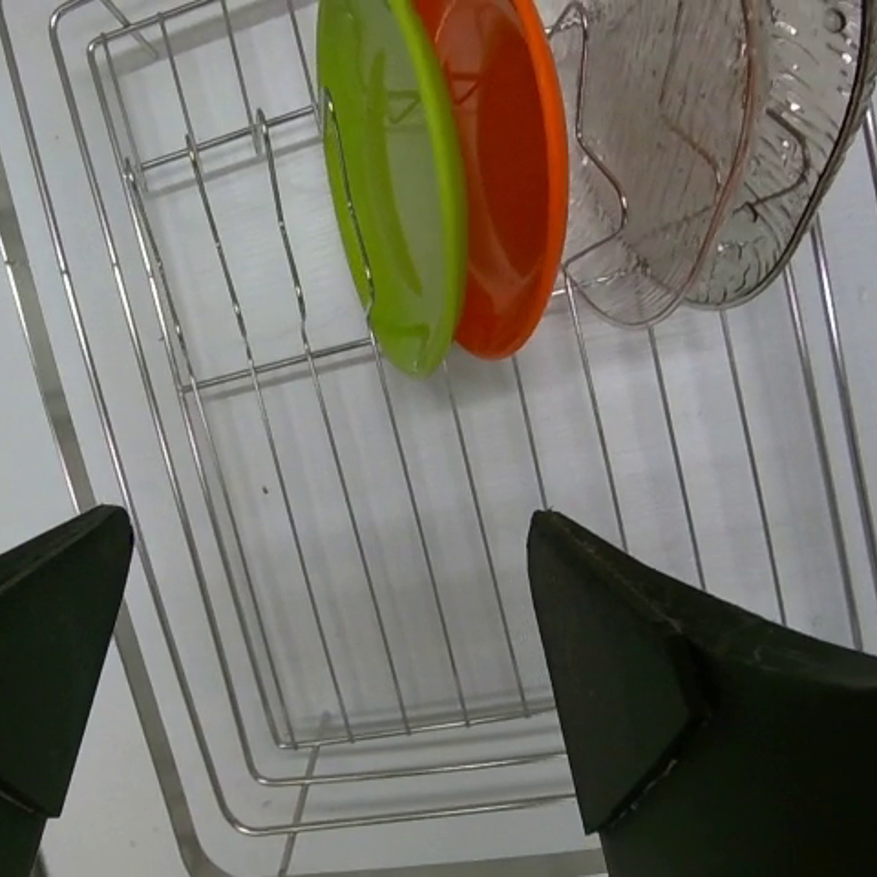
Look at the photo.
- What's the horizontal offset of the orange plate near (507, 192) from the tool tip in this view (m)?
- Roughly 0.053 metres to the right for the orange plate near (507, 192).
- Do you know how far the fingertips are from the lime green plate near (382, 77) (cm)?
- It's 15.9 centimetres.
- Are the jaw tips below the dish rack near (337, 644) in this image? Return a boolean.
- False.
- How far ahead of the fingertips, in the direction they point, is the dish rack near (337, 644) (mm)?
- Approx. 79 millimetres.
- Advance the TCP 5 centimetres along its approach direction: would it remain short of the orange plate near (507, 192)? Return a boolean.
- True
